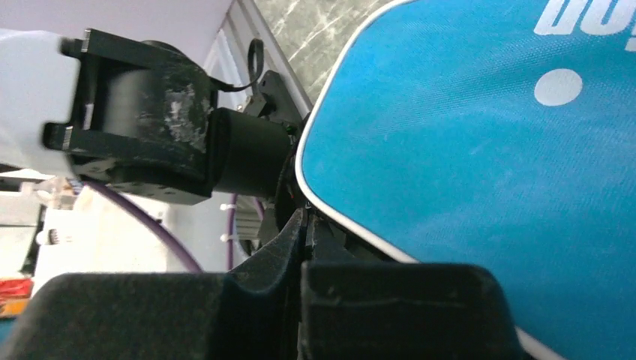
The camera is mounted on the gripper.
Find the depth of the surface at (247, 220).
318 mm
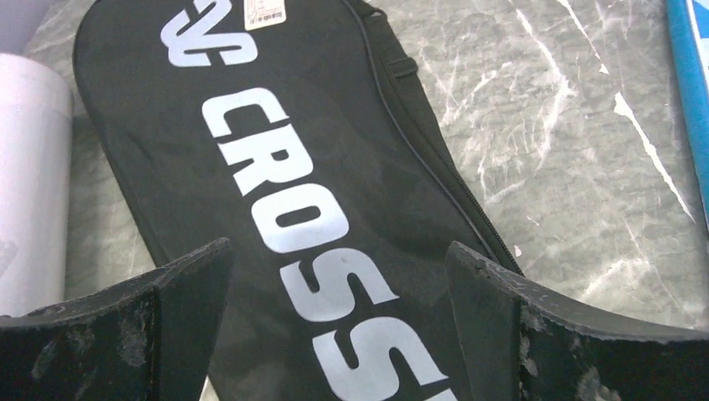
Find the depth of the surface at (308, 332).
181 mm
